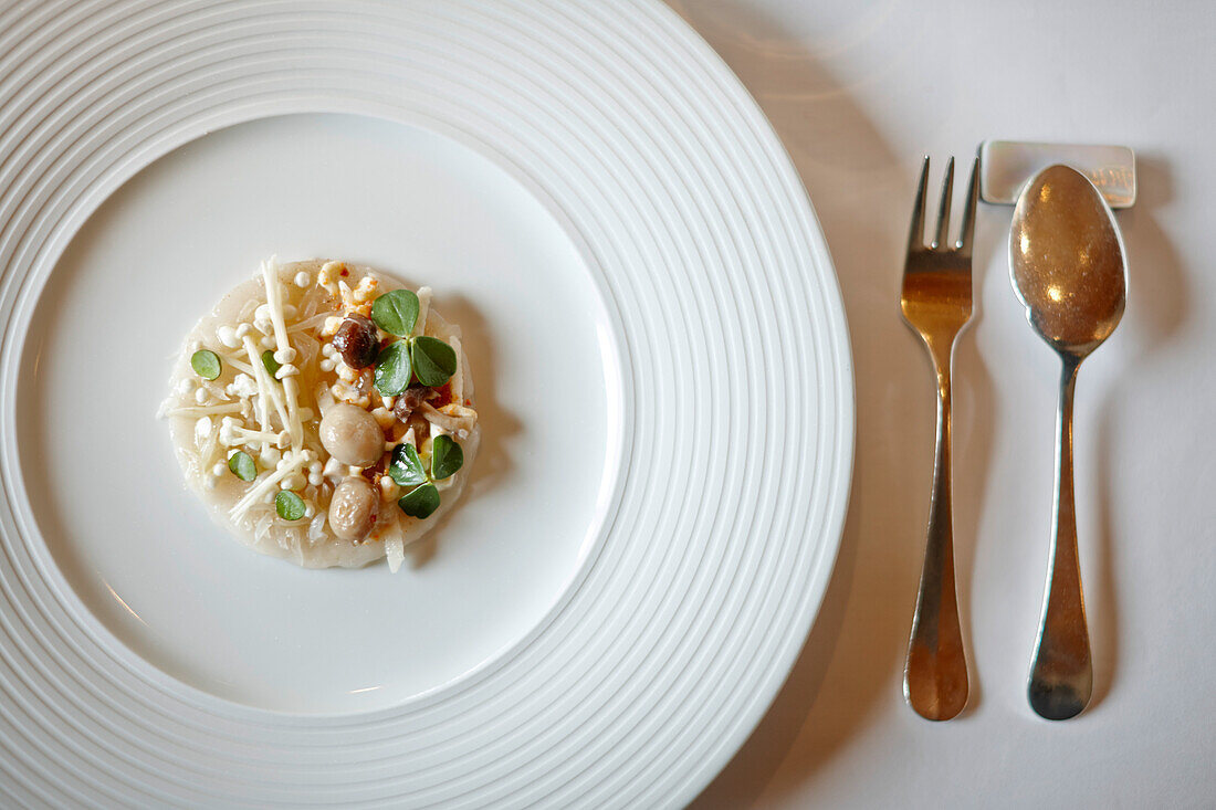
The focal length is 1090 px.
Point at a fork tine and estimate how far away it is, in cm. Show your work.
Pixel: (970, 212)
Edges: (964, 255), (976, 157)
Span in pixels = √((976 - 964)² + (255 - 157)²) = 99 px
True span ≈ 3.1 cm
Depth = focal length · true span / span in pixels = 1090 · 3.1 / 99 = 34.1 cm
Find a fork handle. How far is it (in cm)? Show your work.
Pixel: (936, 593)
Edges: (933, 717), (947, 353)
Span in pixels = √((947 - 933)² + (717 - 353)²) = 364 px
True span ≈ 11.4 cm
Depth = focal length · true span / span in pixels = 1090 · 11.4 / 364 = 34.1 cm
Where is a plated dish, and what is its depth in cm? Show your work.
Pixel: (324, 413)
Edges: (207, 316), (442, 514)
Span in pixels = √((442 - 207)² + (514 - 316)²) = 307 px
True span ≈ 9.3 cm
Depth = focal length · true span / span in pixels = 1090 · 9.3 / 307 = 33.0 cm
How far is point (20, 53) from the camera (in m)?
0.32
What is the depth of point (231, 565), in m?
0.34
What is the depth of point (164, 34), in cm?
32.4
